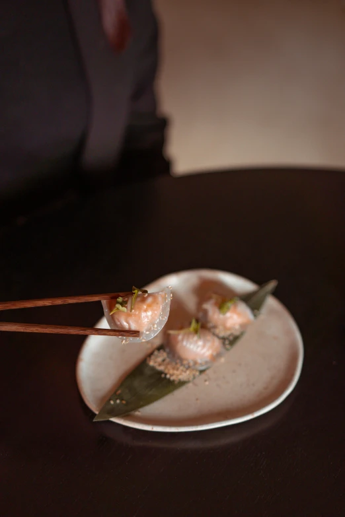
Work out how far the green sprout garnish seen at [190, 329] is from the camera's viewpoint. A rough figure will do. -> Approx. 62 cm.
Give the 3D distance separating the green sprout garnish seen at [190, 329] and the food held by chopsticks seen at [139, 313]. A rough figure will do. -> Approx. 7 cm.
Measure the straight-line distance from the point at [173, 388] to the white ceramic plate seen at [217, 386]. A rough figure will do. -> Approx. 4 cm.
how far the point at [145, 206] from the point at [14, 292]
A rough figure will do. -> Approx. 18 cm.
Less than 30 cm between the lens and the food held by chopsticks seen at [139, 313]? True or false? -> False.
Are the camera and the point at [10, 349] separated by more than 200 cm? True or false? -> False.
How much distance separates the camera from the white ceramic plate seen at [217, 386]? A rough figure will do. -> Approx. 61 cm.
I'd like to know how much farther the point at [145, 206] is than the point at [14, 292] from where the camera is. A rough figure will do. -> Approx. 11 cm.
